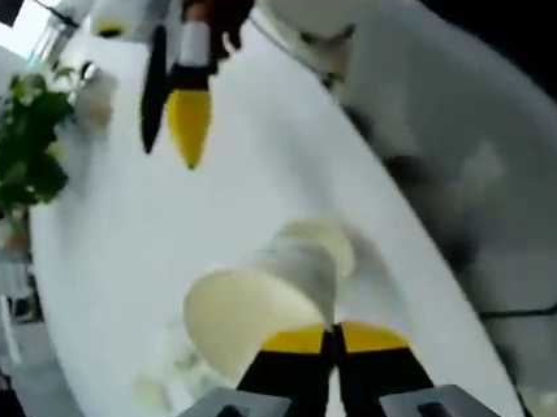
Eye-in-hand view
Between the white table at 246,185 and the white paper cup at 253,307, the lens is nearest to the white paper cup.
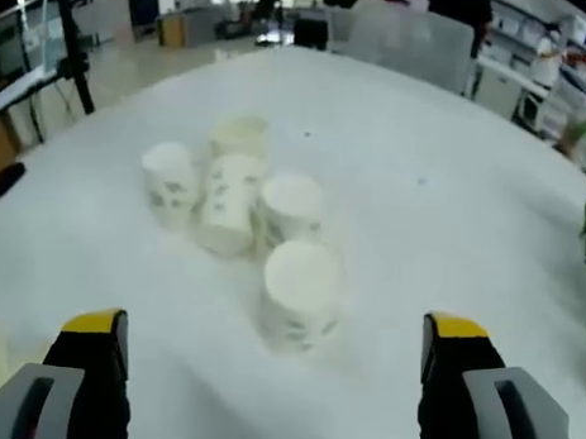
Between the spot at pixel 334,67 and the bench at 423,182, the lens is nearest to the bench at 423,182.
